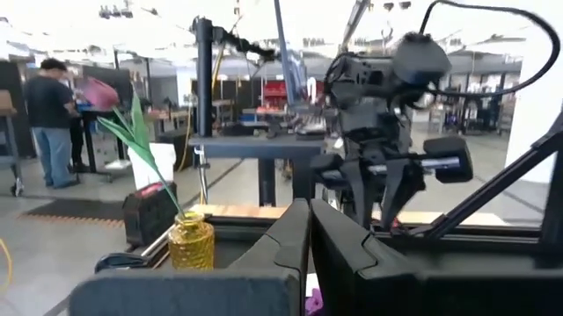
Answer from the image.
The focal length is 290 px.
For this image, determine the depth of the person at (51,118). A rough figure will do. Write numbers in words. Answer: Three hundred nineteen centimetres.
For this image, is the spot at pixel (122,172) less than 800 centimetres away from the camera? Return a boolean. Answer: True
Is the spot at pixel (400,155) more distant from the camera than 20 centimetres? Return a boolean. Answer: True
Report the depth value at the spot at pixel (77,200). A rough figure will do. Write numbers in words. Answer: Three hundred four centimetres.
